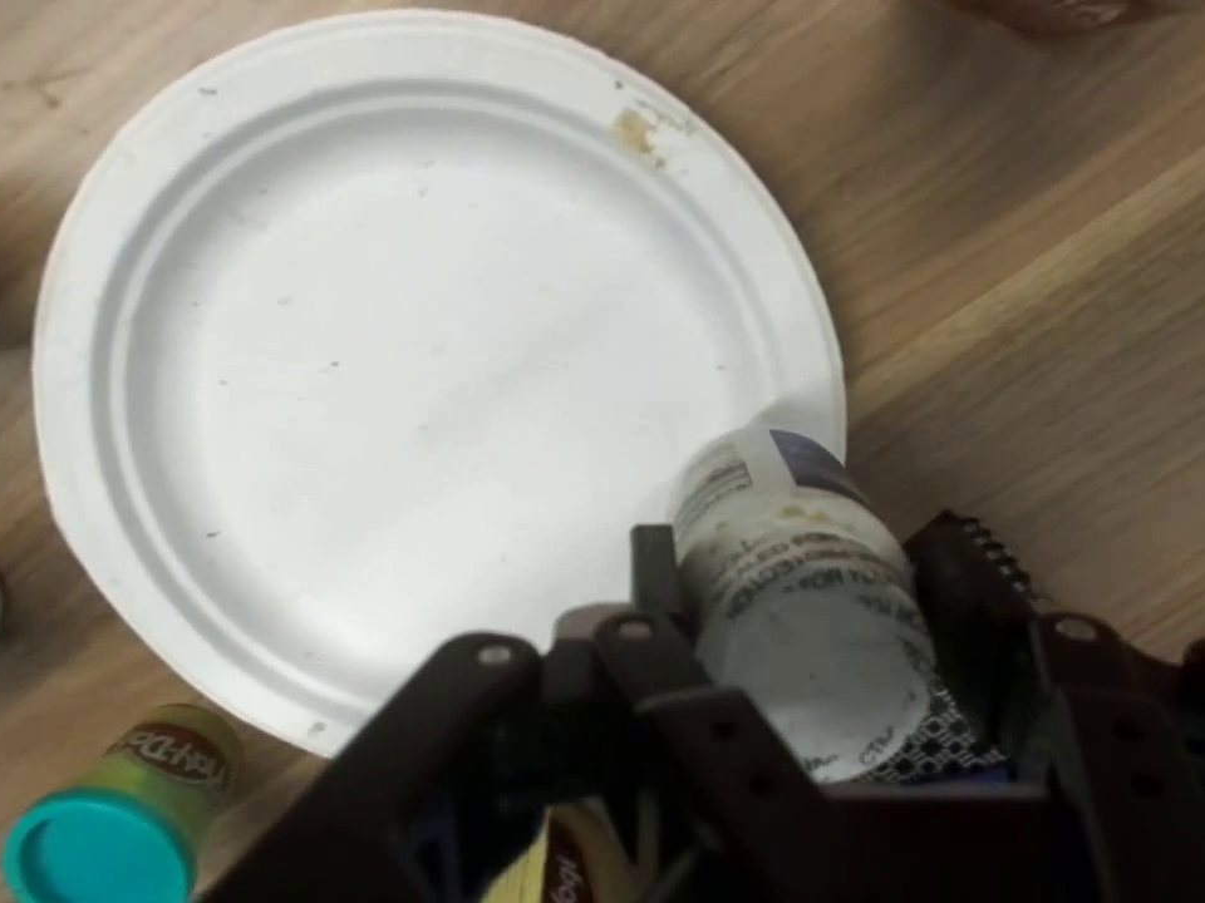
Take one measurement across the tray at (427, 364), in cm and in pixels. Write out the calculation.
Real span: about 21.0 cm
Edges: (64, 539), (725, 142)
Apparent span = sqrt((725 - 64)^2 + (539 - 142)^2) = 771 px
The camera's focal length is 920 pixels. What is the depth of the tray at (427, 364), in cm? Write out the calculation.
Depth = focal length * real span / apparent span = 920 * 21.0 / 771 = 25.1 cm
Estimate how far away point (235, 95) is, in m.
0.217
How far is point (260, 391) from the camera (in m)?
0.262
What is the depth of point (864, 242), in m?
0.250
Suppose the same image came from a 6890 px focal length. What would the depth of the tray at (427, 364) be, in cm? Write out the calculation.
Depth = focal length * real span / apparent span = 6890 * 21.0 / 771 = 187.7 cm
